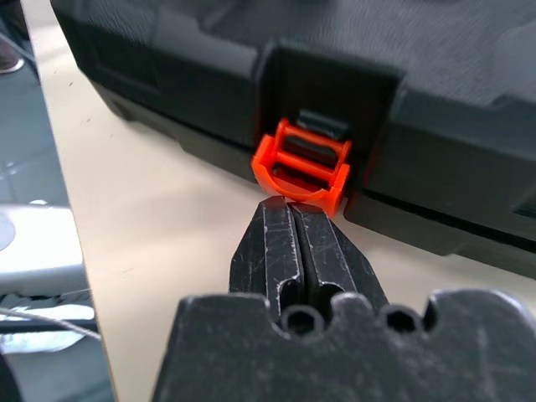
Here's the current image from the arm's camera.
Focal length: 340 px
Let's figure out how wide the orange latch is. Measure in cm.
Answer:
2.8
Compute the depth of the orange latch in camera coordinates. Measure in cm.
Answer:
10.6
